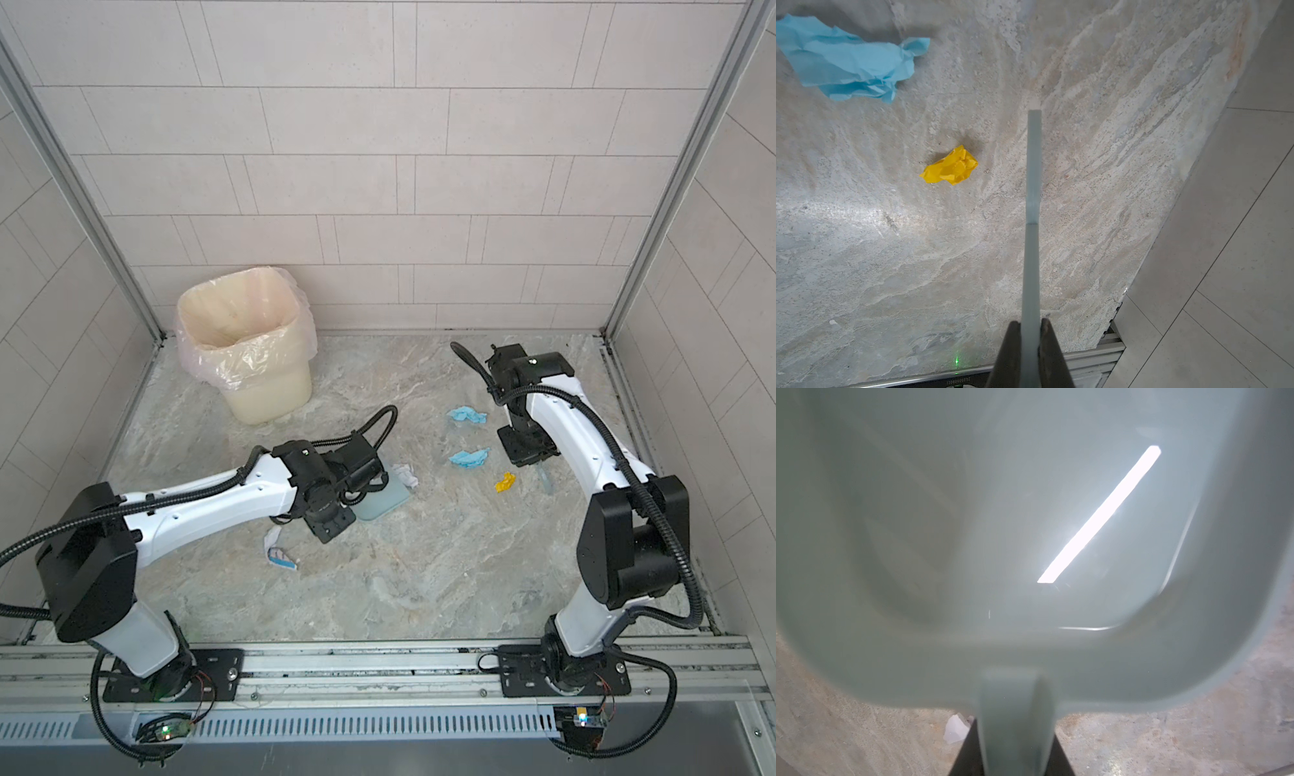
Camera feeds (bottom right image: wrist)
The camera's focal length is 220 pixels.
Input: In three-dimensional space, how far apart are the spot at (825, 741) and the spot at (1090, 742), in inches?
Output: 13.8 in
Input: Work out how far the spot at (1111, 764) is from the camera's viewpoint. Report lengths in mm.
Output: 185 mm
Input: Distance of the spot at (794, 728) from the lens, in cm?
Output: 25.7 cm
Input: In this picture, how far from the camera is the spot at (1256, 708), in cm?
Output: 15.5 cm
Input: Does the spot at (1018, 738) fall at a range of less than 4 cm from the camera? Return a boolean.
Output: false
